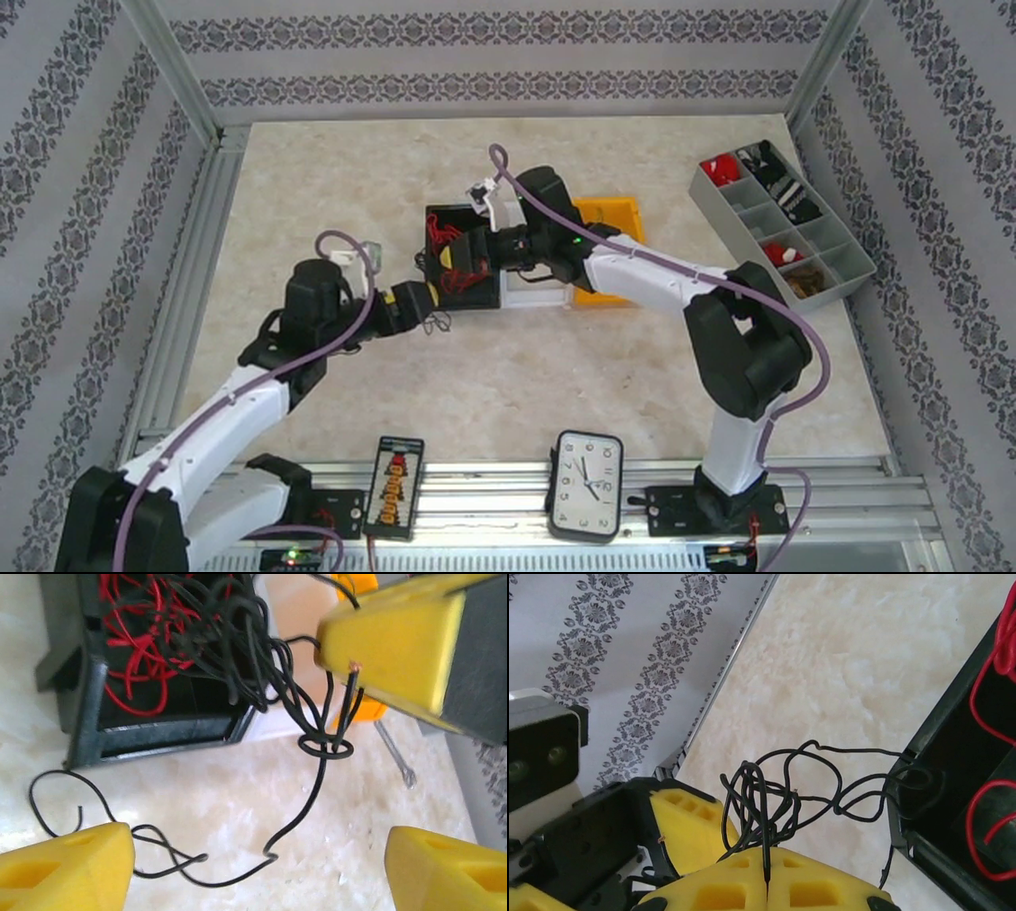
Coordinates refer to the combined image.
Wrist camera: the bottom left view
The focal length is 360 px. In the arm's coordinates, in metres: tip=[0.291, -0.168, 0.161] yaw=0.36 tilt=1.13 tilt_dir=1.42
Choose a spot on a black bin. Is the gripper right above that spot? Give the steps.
Black bin: pixel (84, 728)
Where the gripper would land: (61, 860)
Offset right in the image ≈ -0.021 m (as if seen from straight overhead; perspective puts the point's pixel right of the landing spot)
Offset up in the image ≈ 0.055 m
Image right, in the arm's axes = (cos(yaw), sin(yaw)) = (cos(0.36), sin(0.36)) = (0.936, 0.352)
Image up, in the arm's axes = (-sin(yaw), cos(yaw)) = (-0.352, 0.936)
Move = offset right * image right + offset up * image up = -0.021 * (0.936, 0.352) + 0.055 * (-0.352, 0.936) = (-0.039, 0.044) m
Target = tip + move = (0.291, -0.168) + (-0.039, 0.044) = (0.252, -0.124) m
Length of the move = sqrt((-0.039)^2 + 0.044^2) = 0.059 m
Lined up (within 0.02 m)? 0.059 >= 0.02, so no
